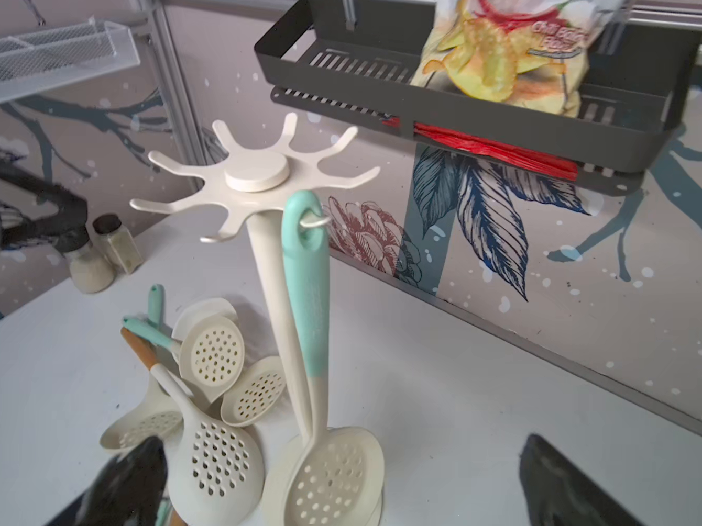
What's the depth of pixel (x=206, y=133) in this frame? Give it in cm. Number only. 80.0
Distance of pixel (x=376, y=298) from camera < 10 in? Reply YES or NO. NO
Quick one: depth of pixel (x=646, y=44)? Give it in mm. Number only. 304
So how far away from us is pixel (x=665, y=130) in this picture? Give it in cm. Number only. 25.0
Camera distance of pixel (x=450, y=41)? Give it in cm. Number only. 30.8
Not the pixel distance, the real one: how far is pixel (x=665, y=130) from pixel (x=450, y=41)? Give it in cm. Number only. 17.2
